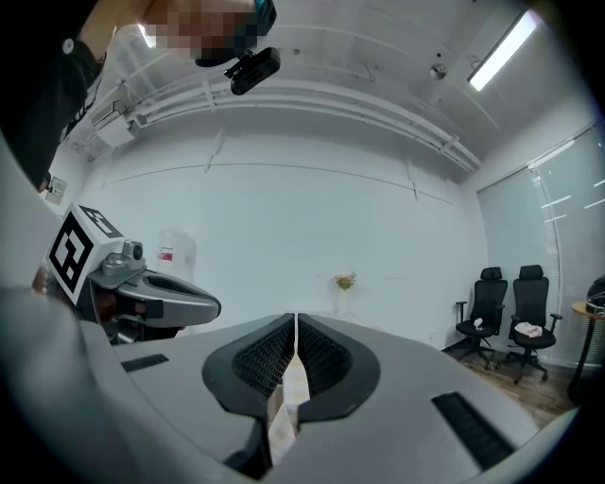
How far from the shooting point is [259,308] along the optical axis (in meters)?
1.12

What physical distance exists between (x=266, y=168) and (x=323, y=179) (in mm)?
598

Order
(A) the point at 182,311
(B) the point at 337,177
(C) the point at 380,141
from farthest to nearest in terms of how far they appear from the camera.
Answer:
(C) the point at 380,141 → (B) the point at 337,177 → (A) the point at 182,311

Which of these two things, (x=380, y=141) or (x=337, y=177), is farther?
(x=380, y=141)

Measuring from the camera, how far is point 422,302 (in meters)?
1.21

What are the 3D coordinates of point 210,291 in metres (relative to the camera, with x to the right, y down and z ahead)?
(-0.817, 0.439, 1.105)

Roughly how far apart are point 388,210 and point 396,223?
161 mm

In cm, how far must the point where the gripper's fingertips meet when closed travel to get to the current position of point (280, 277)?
110.8

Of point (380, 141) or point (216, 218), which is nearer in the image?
point (216, 218)

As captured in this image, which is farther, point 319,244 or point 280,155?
point 280,155

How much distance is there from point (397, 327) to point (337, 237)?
1.11 m

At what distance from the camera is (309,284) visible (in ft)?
3.87

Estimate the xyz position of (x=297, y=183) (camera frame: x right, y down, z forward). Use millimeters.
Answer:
(-47, -572, 1329)

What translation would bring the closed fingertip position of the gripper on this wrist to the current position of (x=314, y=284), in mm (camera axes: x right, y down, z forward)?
(111, 303, 1075)

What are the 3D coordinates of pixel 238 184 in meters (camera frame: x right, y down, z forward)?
(-0.630, -0.573, 1.291)

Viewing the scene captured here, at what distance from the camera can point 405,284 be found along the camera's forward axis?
1229mm

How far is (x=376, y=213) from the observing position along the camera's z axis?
4.373 ft

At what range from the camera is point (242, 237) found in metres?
1.21

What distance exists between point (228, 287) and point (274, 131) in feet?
5.82

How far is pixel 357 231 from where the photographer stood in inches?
50.61

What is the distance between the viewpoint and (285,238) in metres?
1.23

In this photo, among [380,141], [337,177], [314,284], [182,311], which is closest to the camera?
[182,311]

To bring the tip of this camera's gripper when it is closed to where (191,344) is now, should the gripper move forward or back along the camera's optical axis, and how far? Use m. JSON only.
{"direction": "back", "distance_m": 0.059}

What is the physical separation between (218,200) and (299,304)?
1.23 m

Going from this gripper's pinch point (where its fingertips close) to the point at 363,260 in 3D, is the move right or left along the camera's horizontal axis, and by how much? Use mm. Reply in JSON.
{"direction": "right", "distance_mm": 571}

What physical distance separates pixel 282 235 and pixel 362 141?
1.57 m

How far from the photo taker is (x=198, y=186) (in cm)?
126.1
